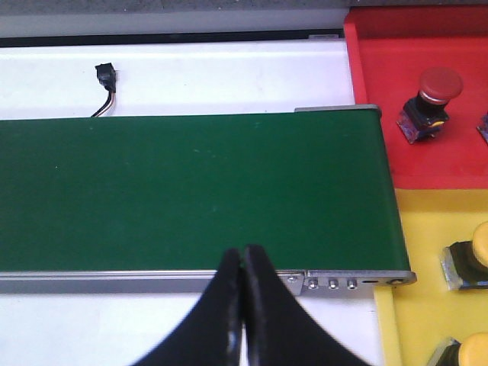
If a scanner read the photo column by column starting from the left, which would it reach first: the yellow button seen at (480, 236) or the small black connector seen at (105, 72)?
the small black connector

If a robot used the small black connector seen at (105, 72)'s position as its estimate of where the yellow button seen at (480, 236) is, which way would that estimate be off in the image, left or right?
left

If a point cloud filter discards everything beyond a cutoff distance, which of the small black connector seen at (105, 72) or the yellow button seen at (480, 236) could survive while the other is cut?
the yellow button

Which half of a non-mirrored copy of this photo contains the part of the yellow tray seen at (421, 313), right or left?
right

